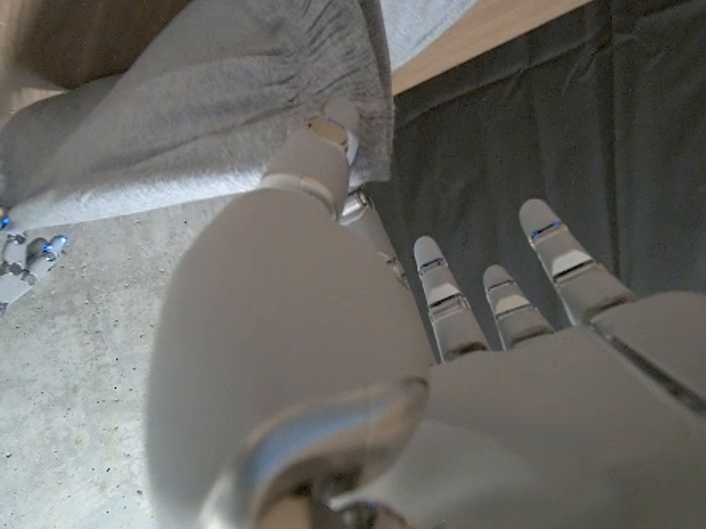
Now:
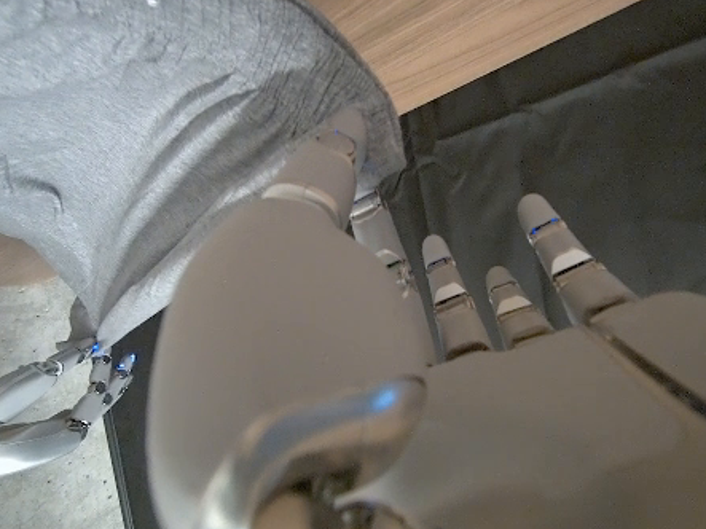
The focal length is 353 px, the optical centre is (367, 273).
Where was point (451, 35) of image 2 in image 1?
out of view
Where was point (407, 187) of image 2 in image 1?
[599, 65]
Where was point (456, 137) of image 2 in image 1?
[663, 12]
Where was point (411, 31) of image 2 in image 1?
out of view
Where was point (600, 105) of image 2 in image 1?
out of view
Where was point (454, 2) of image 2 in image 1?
out of view
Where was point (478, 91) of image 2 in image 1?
out of view
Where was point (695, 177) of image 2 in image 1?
out of view
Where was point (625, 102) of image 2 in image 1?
out of view
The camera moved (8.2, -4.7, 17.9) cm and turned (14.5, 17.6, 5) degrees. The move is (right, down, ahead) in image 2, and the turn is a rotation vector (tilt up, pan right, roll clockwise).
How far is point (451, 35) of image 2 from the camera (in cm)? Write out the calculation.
In image 1: out of view, so can't triangulate
Depth ≈ 30.0 cm
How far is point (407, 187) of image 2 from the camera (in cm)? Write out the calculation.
In image 1: (599, 65)
Lens distortion: small, but non-square pixels can throw off triangulation
Depth ≈ 41.9 cm
